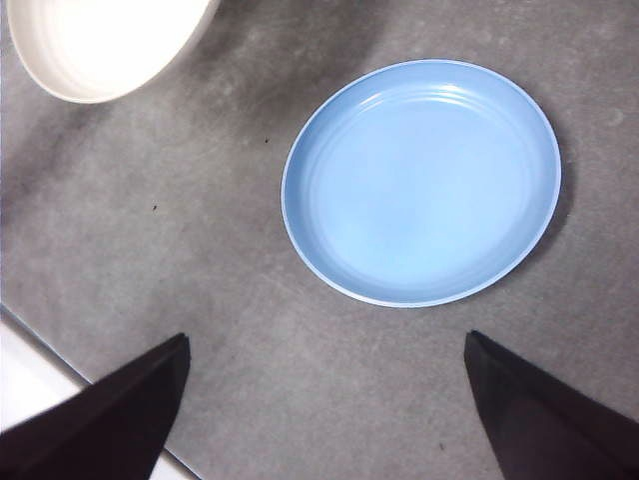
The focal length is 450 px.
Along the viewing direction, how far away is the white plate at 101,41? 35.4 cm
Along the viewing direction, how far away is the surface at 304,284? 35.0 cm
Along the viewing direction, how far away is the surface at 37,418? 8.0 cm
Along the viewing direction, how far away is the surface at 453,148? 34.6 cm
Along the viewing direction, how far away is the surface at 121,343? 37.9 cm
Along the viewing direction, how far away is the surface at 371,71? 40.3 cm
